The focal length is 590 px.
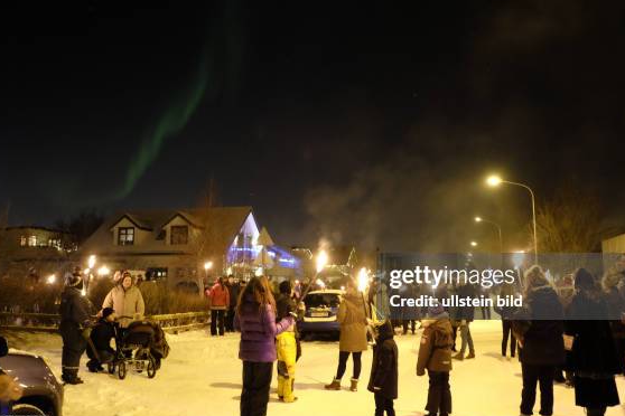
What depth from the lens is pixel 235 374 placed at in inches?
517

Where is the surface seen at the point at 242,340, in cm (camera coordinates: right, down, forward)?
(-93, 177, 781)

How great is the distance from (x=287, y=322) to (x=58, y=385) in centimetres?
302

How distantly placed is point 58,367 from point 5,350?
9287 millimetres

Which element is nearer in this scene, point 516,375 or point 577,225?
point 516,375

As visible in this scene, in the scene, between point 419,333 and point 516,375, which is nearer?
point 516,375

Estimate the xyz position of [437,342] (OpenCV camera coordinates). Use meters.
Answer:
(1.87, 2.03, 8.79)

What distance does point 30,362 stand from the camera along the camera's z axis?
6654 mm

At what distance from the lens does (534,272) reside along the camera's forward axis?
27.4ft

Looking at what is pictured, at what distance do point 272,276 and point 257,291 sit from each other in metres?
53.1

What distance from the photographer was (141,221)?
5484cm

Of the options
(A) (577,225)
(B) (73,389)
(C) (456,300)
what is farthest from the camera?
(A) (577,225)

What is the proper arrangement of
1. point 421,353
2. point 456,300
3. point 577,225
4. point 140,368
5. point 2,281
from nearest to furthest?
point 421,353, point 140,368, point 456,300, point 2,281, point 577,225

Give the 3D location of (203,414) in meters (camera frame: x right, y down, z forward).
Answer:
(-1.67, 3.15, 8.94)

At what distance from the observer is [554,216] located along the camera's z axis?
44.2 meters

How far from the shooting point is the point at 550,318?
26.4ft

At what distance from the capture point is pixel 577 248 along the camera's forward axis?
4310 cm

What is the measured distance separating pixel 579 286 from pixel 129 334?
864cm

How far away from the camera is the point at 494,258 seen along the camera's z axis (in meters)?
51.2

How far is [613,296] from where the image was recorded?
11416 mm

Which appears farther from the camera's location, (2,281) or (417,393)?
(2,281)

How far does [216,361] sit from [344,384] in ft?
15.2

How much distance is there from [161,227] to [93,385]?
4232cm
